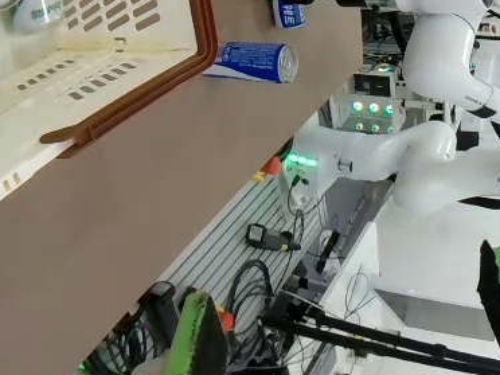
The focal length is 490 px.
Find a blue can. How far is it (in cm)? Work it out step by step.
Pixel: (250, 62)
Edge pixels: (250, 80), (253, 44)
Span in pixels = √((253 − 250)² + (80 − 44)²) = 36 px
Real span ≈ 4.8 cm
Depth = focal length × real span ÷ span in pixels = 490 × 4.8 ÷ 36 = 65.3 cm
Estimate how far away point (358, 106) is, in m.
3.365
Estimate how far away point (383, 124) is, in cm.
339.4
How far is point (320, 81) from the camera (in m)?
1.016
